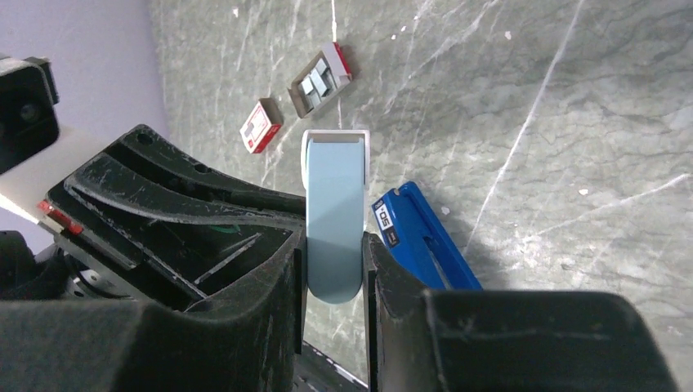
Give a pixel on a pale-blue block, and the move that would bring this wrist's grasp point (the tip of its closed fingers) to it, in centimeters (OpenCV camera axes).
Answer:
(333,204), offset (-0.1, -1.5, -1.5)

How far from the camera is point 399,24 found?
11.00 inches

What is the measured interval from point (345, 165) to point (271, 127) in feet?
0.992

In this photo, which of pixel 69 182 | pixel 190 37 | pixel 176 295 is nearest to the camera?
pixel 69 182

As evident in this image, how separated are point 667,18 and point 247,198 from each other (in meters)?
0.227

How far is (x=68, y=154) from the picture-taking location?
0.580 ft

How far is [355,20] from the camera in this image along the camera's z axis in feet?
1.017

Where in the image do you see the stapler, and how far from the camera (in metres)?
[426, 245], 0.274 metres

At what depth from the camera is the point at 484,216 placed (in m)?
0.261

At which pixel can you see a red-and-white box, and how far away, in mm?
[260, 127], 425 mm

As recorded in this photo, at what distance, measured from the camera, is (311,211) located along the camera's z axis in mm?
135

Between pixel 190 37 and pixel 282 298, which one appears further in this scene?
pixel 190 37

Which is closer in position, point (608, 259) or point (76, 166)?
point (76, 166)

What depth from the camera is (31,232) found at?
1.934ft

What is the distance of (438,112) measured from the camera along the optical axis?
0.887ft

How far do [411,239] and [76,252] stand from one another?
203mm

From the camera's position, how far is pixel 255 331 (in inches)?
2.42

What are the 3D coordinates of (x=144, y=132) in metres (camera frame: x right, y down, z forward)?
(-0.112, -0.033, 0.190)

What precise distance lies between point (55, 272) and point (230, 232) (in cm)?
11.6

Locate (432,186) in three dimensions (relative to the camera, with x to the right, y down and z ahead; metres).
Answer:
(0.065, -0.006, 0.288)
